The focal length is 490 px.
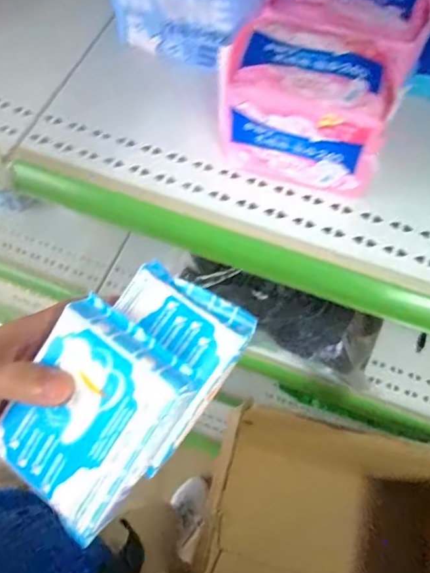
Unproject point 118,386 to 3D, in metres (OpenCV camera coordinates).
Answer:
(-0.055, 0.057, 0.278)

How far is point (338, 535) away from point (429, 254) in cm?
71.3

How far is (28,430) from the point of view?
0.965 ft

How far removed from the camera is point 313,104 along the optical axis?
33.7 centimetres

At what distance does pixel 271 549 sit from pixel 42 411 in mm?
806

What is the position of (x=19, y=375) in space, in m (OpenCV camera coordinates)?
(-0.112, 0.051, 0.283)

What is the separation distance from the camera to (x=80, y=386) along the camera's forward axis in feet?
0.935

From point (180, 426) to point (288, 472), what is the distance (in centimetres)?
77.0

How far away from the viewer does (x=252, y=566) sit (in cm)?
92.9

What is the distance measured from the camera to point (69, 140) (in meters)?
0.444

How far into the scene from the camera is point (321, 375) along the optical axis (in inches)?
25.15

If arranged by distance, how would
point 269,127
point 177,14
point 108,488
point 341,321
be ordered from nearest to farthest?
point 108,488, point 269,127, point 177,14, point 341,321

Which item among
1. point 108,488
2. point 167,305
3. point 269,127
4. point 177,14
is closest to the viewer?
point 108,488

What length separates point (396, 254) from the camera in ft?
1.266

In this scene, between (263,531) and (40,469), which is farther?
(263,531)

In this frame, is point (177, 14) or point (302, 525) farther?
point (302, 525)

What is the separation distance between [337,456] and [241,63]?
833 millimetres

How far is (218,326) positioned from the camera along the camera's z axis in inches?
12.74

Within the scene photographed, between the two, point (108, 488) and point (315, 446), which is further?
point (315, 446)

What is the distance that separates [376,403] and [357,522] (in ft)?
1.272

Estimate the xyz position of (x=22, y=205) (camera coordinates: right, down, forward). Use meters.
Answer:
(-0.314, -0.132, 0.798)

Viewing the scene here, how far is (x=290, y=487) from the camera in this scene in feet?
3.256

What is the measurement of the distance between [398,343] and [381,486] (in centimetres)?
37.0
